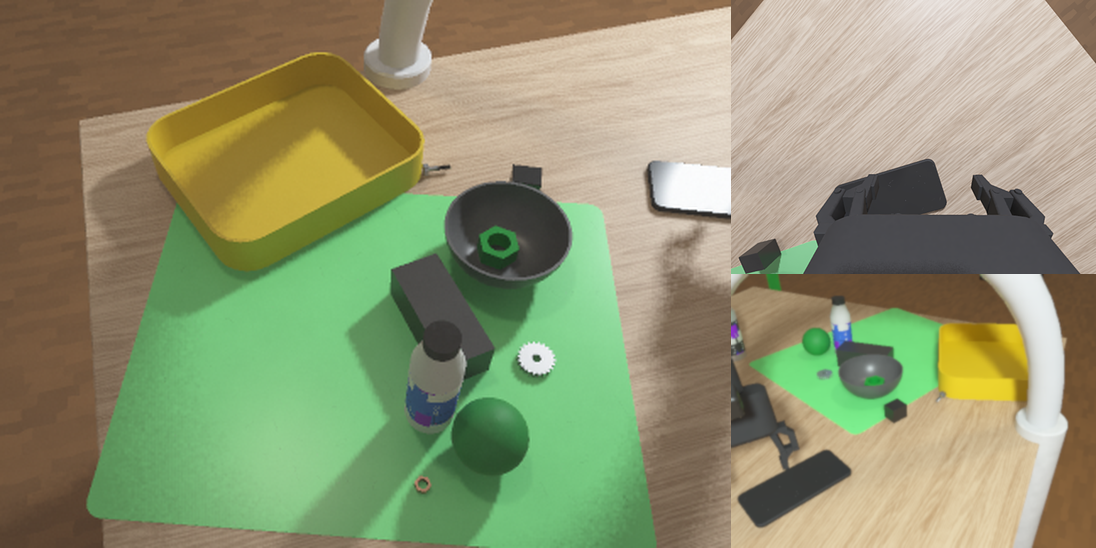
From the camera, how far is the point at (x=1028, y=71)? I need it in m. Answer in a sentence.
From where the picture was taken, the point at (x=1028, y=71) is about 0.210 m away.
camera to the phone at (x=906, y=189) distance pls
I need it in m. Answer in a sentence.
The phone at (x=906, y=189) lies at roughly 0.231 m from the camera.
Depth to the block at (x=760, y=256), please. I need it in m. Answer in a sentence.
Along the camera's viewing axis, the block at (x=760, y=256) is 0.238 m out.
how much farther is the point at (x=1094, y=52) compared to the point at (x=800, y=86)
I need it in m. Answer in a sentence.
The extra depth of the point at (x=1094, y=52) over the point at (x=800, y=86) is 0.607 m.
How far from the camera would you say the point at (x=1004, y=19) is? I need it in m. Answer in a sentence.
The point at (x=1004, y=19) lies at roughly 0.204 m from the camera.
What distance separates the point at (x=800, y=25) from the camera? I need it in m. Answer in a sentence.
The z-distance from the camera to the point at (x=800, y=25) is 0.222 m.
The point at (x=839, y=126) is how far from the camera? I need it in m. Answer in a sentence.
The camera is separated from the point at (x=839, y=126) by 0.236 m.
